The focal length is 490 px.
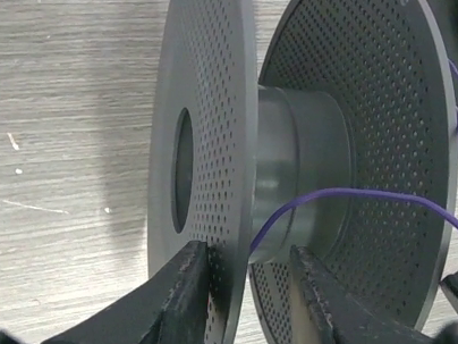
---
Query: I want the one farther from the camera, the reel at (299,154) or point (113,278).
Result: point (113,278)
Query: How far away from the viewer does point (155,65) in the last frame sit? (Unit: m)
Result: 0.30 meters
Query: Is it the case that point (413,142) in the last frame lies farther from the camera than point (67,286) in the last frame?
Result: no
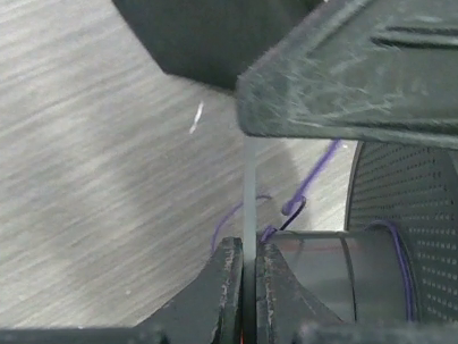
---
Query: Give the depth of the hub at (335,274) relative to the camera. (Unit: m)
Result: 0.19 meters
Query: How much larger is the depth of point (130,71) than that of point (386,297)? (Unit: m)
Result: 0.17 meters
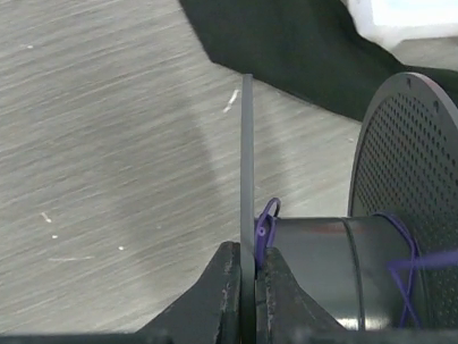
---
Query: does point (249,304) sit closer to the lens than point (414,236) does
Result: yes
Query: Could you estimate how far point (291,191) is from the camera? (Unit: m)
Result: 0.44 meters
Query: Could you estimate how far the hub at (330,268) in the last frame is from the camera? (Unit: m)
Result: 0.18 meters
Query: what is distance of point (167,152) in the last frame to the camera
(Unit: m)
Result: 0.43 meters
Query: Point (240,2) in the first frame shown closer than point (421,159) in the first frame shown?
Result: yes
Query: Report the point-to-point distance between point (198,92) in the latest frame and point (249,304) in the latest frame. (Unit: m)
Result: 0.36 meters
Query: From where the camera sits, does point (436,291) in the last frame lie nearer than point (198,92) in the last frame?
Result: yes
